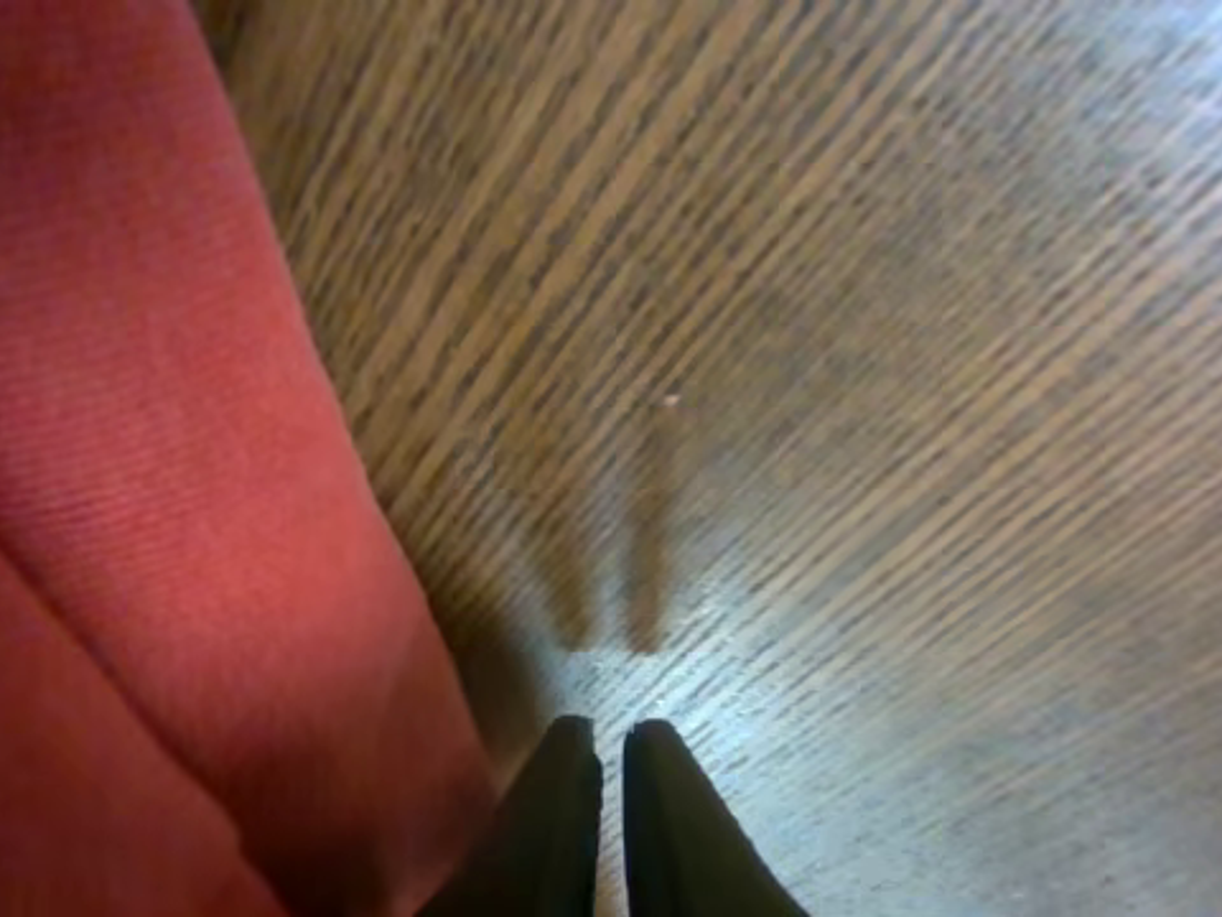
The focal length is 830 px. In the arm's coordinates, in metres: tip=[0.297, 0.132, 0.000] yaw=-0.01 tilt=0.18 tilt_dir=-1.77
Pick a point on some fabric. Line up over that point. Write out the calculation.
Fabric: at (14, 385)
Going straight down, the gripper lands at: (610, 680)
Error right in the image: about -0.034 m
Error up in the image: about 0.059 m
Image right, in the arm's axes = (cos(yaw), sin(yaw)) = (cos(-0.01), sin(-0.01)) = (1.000, -0.010)
Image up, in the arm's axes = (-sin(yaw), cos(yaw)) = (0.010, 1.000)
Move = error right * image right + error up * image up = -0.034 * (1.000, -0.010) + 0.059 * (0.010, 1.000) = (-0.033, 0.059) m
New position = tip + move = (0.297, 0.132) + (-0.033, 0.059) = (0.264, 0.191) m
Distance to move = sqrt((-0.033)^2 + 0.059^2) = 0.068 m
Lined up before the move (within 0.02 m)? 0.068 >= 0.02, so no
